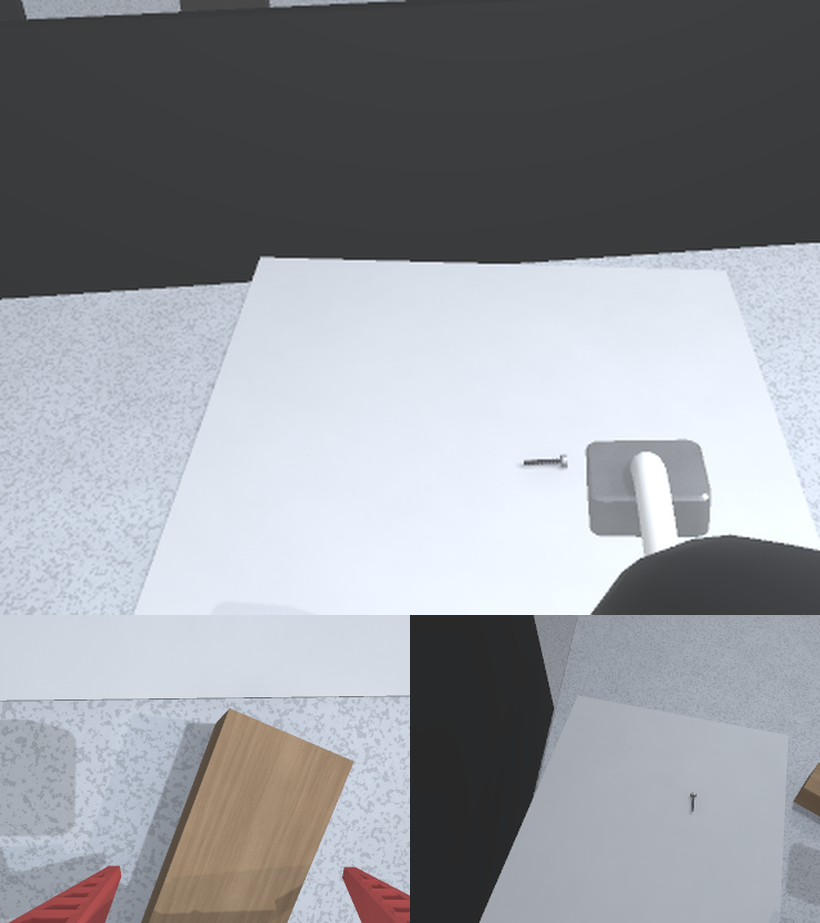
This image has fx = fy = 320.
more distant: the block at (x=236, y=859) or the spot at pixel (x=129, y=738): the spot at pixel (x=129, y=738)
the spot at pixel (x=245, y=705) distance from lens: 17.5 cm
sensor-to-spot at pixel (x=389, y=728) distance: 18.3 cm
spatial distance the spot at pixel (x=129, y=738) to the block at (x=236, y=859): 8.4 cm
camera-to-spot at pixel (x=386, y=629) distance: 18.0 cm
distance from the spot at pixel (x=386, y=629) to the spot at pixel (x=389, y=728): 5.1 cm
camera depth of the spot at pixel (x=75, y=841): 16.7 cm
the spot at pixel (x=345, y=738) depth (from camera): 18.0 cm
